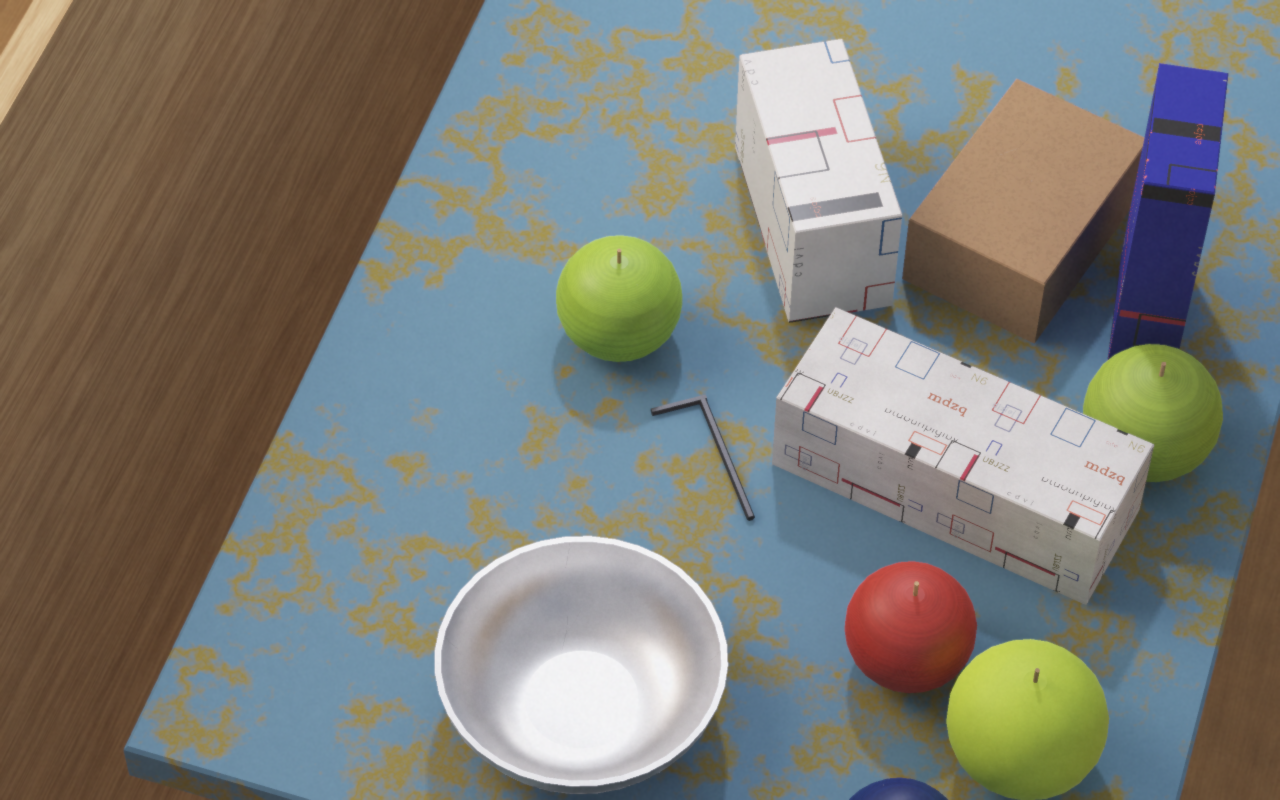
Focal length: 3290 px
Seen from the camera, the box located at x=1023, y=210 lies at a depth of 184 cm.
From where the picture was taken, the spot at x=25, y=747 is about 199 cm away.
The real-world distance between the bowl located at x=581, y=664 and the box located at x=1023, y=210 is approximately 37 cm.
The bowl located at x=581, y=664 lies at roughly 172 cm from the camera.
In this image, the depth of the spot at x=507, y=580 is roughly 172 cm.
